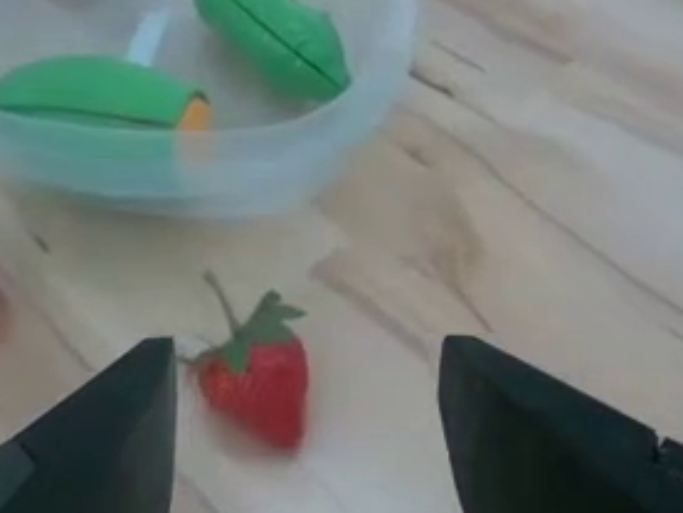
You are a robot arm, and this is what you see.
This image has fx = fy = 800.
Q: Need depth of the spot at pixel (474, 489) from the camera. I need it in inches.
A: About 3.9 in.
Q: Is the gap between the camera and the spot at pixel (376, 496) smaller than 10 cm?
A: No.
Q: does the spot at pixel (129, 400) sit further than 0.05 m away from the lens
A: Yes.
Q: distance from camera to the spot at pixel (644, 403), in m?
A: The camera is 0.250 m from the spot at pixel (644, 403).
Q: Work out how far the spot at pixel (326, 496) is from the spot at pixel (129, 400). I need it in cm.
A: They're about 15.6 cm apart.
